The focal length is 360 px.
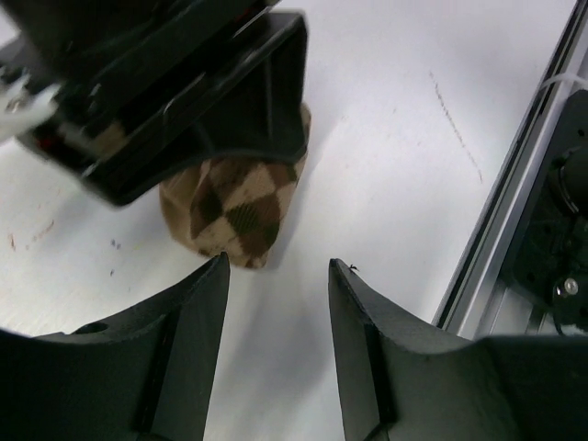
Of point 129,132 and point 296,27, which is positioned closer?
point 129,132

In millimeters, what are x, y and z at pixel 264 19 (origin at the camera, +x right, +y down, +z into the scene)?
(-11, -78, 137)

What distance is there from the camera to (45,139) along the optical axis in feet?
0.35

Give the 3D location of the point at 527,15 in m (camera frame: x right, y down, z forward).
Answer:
(0.226, -0.200, 0.342)

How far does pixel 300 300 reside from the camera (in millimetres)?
209

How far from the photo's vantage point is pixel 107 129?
0.300ft

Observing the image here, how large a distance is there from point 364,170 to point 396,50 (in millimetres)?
119

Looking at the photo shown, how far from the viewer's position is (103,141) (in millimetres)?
92

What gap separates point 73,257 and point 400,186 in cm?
20.5

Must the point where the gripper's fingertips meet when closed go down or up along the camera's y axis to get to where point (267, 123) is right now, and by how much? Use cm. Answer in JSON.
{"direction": "up", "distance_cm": 6.3}

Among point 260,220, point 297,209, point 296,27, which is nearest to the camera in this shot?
point 296,27

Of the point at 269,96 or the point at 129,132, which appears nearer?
the point at 129,132

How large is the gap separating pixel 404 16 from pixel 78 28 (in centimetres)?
28.9

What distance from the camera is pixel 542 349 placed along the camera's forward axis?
0.03 meters

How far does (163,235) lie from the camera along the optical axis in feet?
0.68

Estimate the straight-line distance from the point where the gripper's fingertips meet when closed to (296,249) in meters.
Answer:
0.07

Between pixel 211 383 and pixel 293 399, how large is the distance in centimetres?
8.5

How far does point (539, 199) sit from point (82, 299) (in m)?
0.30

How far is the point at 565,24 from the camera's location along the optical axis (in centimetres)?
34.9

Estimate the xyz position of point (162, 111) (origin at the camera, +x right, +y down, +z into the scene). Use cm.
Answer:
(-3.9, -3.3, 10.6)

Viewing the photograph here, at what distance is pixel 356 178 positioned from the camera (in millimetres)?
244

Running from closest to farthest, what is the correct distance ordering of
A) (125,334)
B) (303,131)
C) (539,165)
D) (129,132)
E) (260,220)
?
(125,334), (129,132), (260,220), (303,131), (539,165)

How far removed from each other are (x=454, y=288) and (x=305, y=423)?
0.12 metres

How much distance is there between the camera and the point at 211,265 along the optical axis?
13.0 centimetres

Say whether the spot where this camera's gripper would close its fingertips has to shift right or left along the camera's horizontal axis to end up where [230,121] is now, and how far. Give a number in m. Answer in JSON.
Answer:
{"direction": "left", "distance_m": 0.020}

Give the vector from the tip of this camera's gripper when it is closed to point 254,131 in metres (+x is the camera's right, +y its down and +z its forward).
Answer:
(-0.011, -0.058, 0.012)

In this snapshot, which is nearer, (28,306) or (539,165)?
(28,306)
